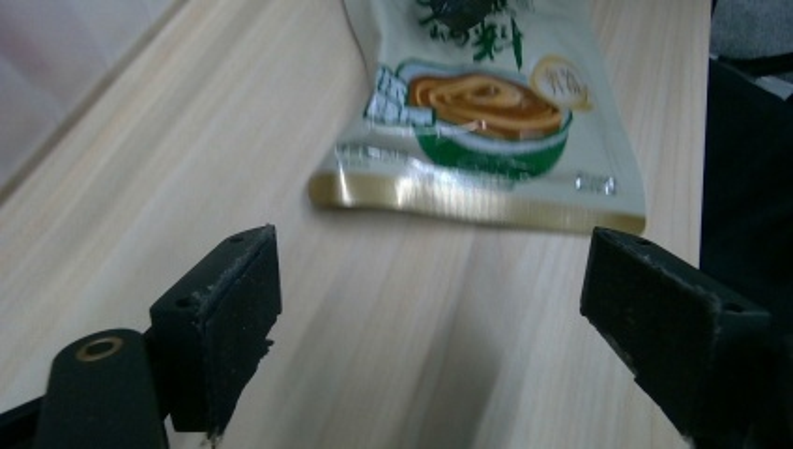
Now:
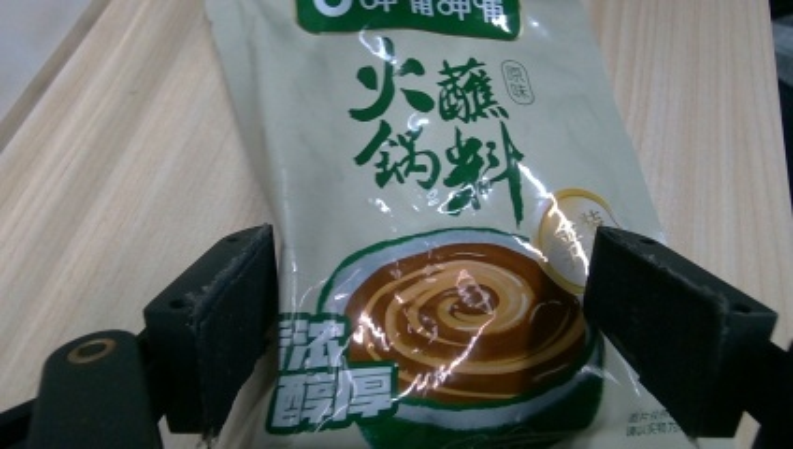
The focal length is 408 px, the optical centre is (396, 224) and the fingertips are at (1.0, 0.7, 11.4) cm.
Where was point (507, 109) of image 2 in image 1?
[516, 11]
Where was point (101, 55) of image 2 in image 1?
out of view
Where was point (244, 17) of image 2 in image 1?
out of view
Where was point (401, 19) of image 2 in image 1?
out of view
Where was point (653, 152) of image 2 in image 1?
[614, 56]
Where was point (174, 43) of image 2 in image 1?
out of view
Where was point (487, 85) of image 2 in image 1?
out of view
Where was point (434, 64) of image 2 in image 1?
out of view
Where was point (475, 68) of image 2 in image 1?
out of view
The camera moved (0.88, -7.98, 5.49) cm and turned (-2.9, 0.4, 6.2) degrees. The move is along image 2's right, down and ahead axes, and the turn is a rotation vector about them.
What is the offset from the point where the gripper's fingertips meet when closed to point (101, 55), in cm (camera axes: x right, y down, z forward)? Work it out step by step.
In image 1: out of view, so can't triangulate
Depth by eye ≈ 12.5 cm
Right of the camera ≈ -9.2 cm
Down from the camera ≈ -5.3 cm
From the fingertips = (right, down, depth) - fingertips = (-9.2, -5.3, 12.5) - (1.0, 0.7, 11.4) = (-10.2, -6.0, 1.1) cm
Between the fingers? no
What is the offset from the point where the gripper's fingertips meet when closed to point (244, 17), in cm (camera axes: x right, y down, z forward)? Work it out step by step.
In image 1: out of view, so can't triangulate
Depth by eye ≈ 12.4 cm
Right of the camera = (x - centre x) · depth / focal length = (244 - 396) · 12.4 / 408 = -4.6 cm
Down from the camera = (y - centre y) · depth / focal length = (17 - 224) · 12.4 / 408 = -6.3 cm
From the fingertips = (right, down, depth) - fingertips = (-4.6, -6.3, 12.4) - (1.0, 0.7, 11.4) = (-5.6, -7.0, 1.0) cm
Between the fingers? no
